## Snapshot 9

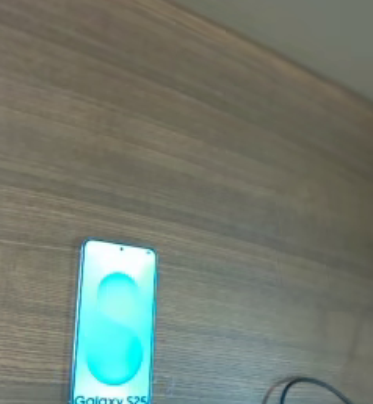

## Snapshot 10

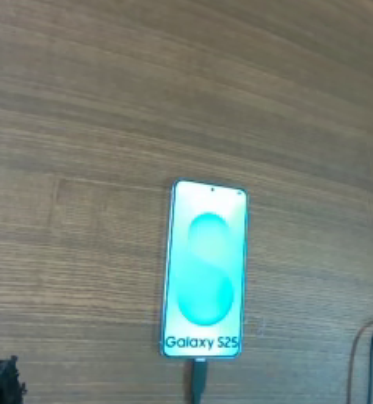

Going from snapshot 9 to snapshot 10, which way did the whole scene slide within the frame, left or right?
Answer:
right
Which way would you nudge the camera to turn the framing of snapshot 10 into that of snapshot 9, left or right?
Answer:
right
